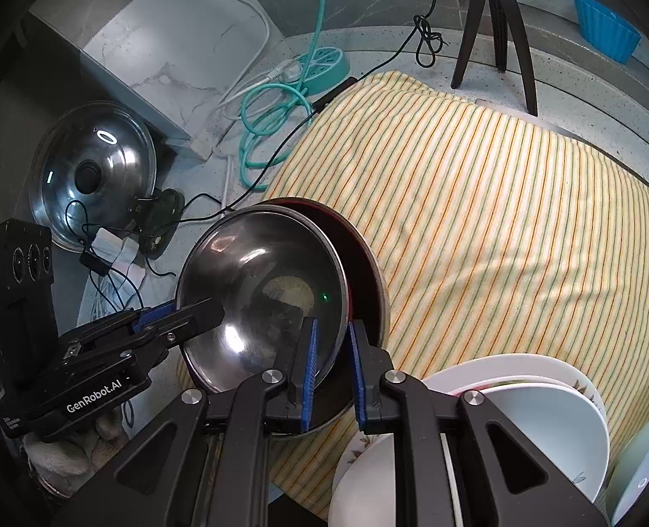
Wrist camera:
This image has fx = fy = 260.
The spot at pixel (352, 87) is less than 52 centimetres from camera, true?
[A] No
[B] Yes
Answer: [B]
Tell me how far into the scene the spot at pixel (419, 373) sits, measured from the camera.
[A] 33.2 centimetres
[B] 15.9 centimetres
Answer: [B]
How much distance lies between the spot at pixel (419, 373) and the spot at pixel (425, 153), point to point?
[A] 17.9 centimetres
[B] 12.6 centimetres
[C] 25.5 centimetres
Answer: [A]
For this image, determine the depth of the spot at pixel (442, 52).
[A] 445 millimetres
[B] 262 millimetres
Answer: [B]
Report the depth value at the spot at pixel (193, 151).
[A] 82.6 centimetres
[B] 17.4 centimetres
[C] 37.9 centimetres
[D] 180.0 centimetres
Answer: [C]
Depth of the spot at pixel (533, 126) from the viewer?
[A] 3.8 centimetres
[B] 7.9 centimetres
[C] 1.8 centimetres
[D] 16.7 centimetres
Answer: [D]
